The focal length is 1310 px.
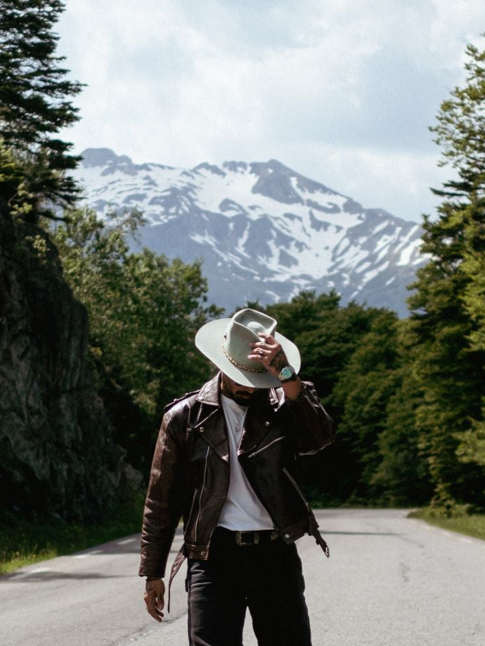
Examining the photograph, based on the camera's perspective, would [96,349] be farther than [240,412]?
Yes

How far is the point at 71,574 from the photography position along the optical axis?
60.6 ft

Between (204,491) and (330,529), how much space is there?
94.3 feet

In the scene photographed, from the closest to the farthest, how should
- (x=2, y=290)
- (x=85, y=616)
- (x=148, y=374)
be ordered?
(x=85, y=616), (x=2, y=290), (x=148, y=374)

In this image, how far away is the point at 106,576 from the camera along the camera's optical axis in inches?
703

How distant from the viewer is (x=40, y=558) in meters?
23.0

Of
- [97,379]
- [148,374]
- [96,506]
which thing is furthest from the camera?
[148,374]

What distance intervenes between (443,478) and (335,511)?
5.88 meters

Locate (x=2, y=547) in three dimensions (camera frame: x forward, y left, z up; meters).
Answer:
(23.55, 4.22, -3.96)

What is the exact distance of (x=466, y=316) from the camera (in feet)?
166

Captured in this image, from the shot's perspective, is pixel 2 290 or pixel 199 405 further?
pixel 2 290

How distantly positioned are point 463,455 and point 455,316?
480 inches

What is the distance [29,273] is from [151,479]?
94.8 feet

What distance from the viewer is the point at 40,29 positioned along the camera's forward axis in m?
46.7

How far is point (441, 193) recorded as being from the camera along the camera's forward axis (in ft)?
197

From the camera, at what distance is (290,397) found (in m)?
5.01

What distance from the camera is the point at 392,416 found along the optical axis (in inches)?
2927

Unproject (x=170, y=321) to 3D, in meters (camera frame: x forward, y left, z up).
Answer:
(62.77, 3.40, 0.05)

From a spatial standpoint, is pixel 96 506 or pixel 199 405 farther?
pixel 96 506

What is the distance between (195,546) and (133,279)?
57757mm

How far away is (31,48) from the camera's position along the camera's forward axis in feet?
153

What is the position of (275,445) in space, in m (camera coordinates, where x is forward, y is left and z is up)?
(5.07, -0.13, -0.47)

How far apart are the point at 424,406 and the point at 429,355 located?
13.0 feet
